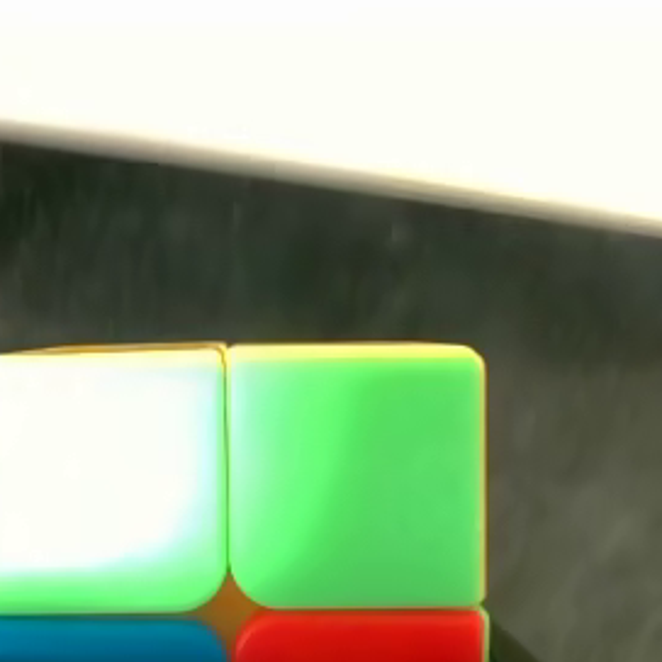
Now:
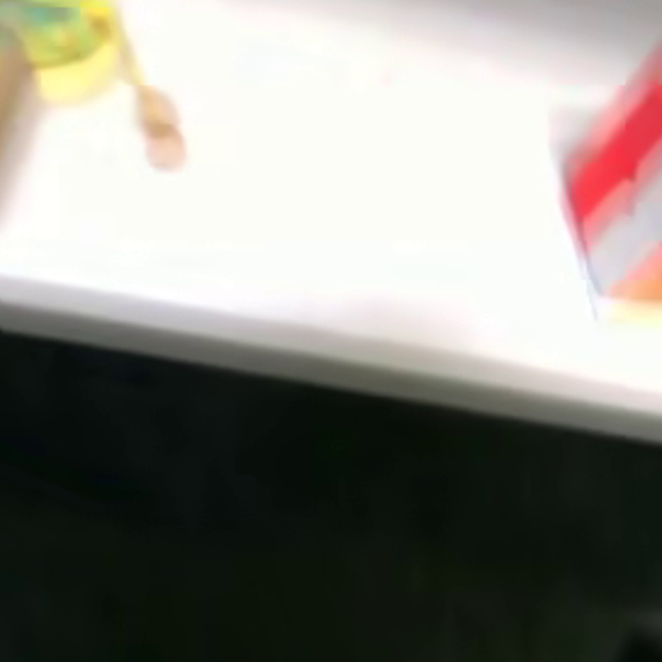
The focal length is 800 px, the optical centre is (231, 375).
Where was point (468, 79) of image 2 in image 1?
out of view
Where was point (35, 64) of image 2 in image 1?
out of view
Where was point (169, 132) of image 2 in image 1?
out of view
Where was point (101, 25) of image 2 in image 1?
out of view
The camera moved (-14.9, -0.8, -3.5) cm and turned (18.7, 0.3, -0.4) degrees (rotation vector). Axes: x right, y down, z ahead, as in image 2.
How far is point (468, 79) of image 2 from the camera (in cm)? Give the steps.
Same point in image 1: out of view, so can't triangulate
Estimated depth: about 27.1 cm
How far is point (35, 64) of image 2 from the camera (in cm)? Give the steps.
Same point in image 1: out of view, so can't triangulate
Estimated depth: about 23.2 cm
